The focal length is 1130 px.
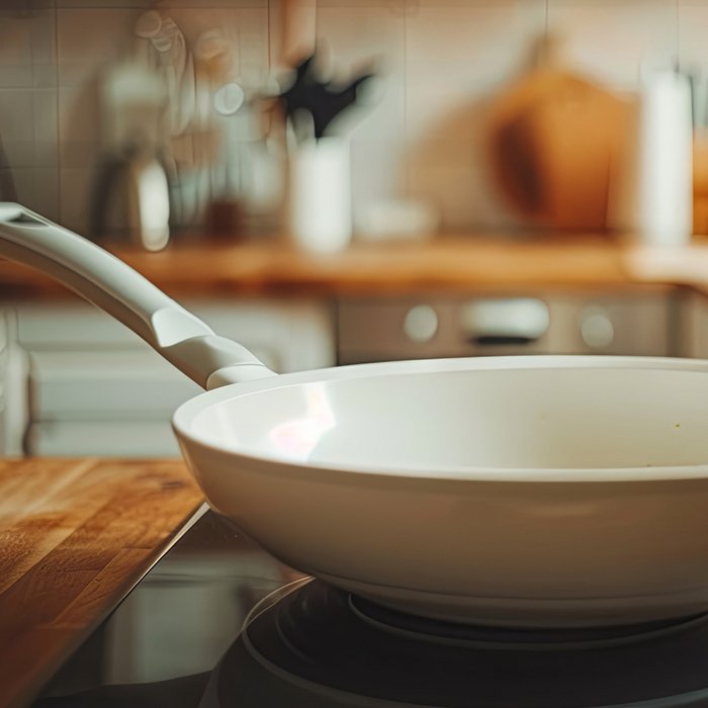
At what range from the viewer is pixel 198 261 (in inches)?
69.9

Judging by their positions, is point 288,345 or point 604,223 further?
point 604,223

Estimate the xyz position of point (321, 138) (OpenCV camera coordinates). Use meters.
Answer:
(-0.06, -0.39, 2.04)

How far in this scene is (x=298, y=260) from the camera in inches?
67.7

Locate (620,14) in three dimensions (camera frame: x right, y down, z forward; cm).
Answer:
(56, -71, 236)

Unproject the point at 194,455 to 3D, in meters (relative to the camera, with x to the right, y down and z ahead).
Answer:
(-0.05, 0.03, 0.33)

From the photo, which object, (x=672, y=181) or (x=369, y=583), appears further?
(x=672, y=181)

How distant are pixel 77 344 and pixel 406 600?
1.50 meters

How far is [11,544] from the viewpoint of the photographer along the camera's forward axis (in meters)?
0.47

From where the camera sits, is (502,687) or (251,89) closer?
(502,687)

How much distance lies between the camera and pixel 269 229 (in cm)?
236

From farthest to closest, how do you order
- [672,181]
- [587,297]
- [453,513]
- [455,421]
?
1. [672,181]
2. [587,297]
3. [455,421]
4. [453,513]

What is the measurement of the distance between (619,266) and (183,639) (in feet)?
4.69

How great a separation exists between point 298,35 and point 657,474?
2187 mm

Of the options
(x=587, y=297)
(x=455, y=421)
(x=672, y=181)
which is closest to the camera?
(x=455, y=421)

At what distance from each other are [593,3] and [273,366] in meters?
1.18

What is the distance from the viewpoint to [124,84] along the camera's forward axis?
2.33 m

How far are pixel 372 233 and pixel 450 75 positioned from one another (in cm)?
41

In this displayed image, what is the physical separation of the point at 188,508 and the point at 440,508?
296mm

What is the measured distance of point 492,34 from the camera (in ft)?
7.75

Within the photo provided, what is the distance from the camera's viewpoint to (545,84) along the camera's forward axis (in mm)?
2221

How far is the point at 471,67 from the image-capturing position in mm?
2371

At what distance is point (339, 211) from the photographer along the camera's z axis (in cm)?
207
